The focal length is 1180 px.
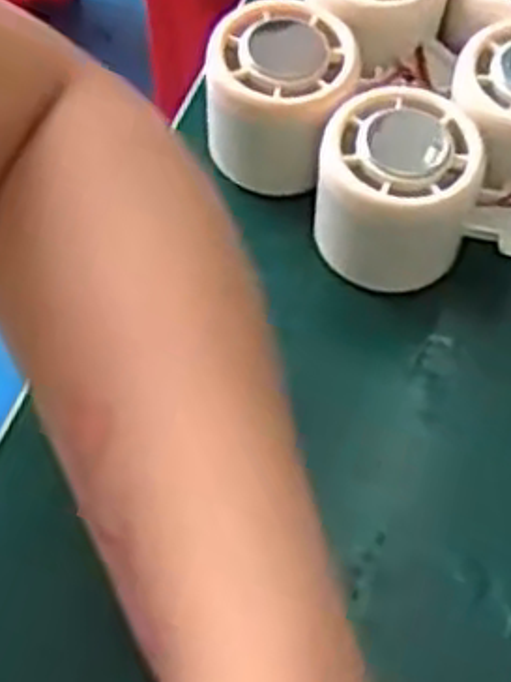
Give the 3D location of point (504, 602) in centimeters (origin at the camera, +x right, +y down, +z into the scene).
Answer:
(7.7, 8.0, 37.7)

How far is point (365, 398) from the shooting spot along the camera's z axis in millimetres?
415

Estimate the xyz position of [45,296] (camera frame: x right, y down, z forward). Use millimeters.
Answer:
(-54, -11, 302)

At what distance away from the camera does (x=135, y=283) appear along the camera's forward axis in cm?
28.5

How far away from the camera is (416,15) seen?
1.436 feet

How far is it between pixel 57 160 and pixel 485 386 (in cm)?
18.4

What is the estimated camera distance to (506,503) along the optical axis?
394 millimetres

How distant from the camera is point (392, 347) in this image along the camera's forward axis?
0.425 meters

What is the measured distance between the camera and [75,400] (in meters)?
0.285

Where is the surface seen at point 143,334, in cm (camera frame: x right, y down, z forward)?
(-2.6, -0.2, 27.3)

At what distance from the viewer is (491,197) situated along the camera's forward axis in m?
0.424

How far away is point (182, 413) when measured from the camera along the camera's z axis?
0.262m

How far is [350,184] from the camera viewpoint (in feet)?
1.288
